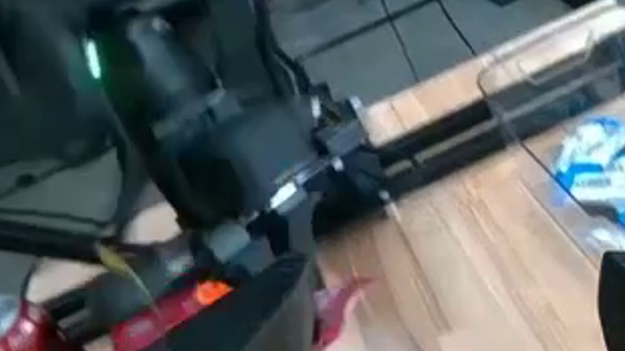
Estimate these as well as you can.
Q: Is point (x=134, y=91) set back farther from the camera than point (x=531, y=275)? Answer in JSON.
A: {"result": false}
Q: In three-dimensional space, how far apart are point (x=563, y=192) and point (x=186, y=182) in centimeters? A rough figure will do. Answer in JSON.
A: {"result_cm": 34}
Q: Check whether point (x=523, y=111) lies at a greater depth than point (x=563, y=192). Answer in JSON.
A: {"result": true}
